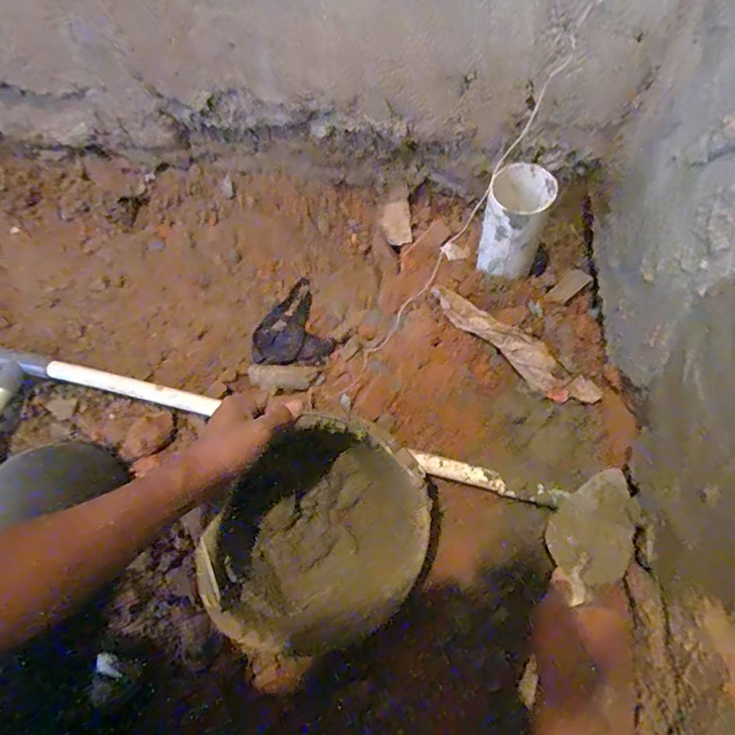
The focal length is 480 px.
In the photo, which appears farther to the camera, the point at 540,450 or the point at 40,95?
the point at 40,95

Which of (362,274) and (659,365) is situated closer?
(659,365)

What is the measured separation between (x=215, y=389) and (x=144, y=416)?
119 mm

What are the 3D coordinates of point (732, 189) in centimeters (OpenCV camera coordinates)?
(36.0, -17.6, 47.8)

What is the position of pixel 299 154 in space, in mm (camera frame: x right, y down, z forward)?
(-122, -378, 860)

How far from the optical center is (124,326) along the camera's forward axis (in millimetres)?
845

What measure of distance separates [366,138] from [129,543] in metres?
0.735

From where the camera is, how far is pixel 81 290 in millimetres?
863

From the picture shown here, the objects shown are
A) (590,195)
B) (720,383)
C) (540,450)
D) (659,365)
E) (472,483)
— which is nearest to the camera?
(720,383)

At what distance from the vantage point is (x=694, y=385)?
506mm

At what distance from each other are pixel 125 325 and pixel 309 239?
0.363 meters

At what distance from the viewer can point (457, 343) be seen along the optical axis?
753 mm

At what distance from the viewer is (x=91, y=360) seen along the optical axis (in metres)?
0.821

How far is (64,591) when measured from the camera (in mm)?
667

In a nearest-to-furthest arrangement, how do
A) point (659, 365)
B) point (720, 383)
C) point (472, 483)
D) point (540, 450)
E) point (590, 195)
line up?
1. point (720, 383)
2. point (659, 365)
3. point (472, 483)
4. point (540, 450)
5. point (590, 195)

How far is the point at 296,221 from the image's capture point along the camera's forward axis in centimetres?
91.9

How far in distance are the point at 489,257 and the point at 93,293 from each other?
69.2 centimetres

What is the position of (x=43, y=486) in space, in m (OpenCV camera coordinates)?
(-0.482, 0.176, 0.719)

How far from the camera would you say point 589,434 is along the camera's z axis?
0.724 m

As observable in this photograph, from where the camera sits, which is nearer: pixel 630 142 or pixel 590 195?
pixel 630 142

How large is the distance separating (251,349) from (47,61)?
1.843 feet

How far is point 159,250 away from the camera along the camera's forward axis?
878mm

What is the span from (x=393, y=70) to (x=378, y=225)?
0.868ft
